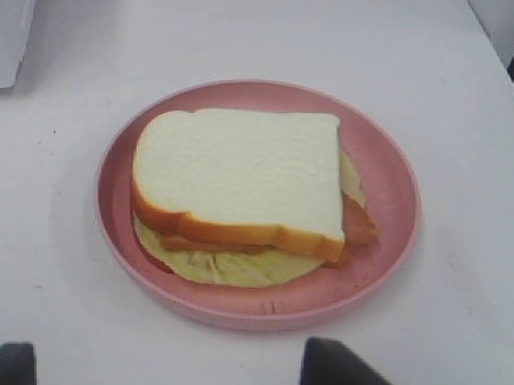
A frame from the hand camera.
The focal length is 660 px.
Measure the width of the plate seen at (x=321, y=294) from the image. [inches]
Around 8.2in, I'd say.

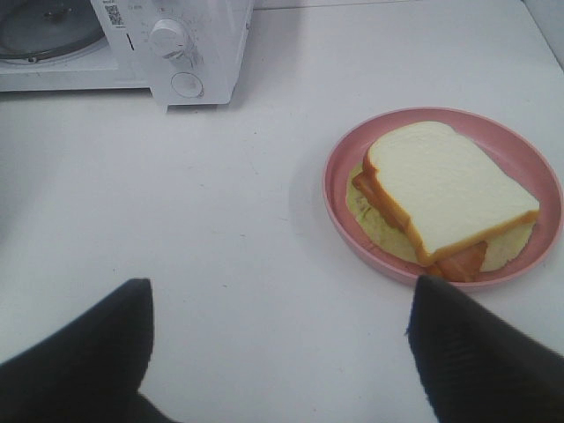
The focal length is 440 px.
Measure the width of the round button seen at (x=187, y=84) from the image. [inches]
Around 1.4in, I'd say.

